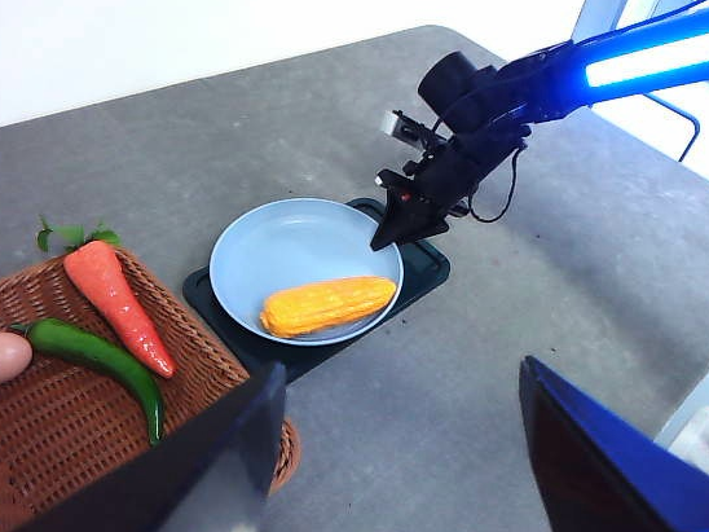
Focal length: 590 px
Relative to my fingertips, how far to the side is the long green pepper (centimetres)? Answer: 24.9 centimeters left.
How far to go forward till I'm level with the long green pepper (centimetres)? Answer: About 31.5 centimeters.
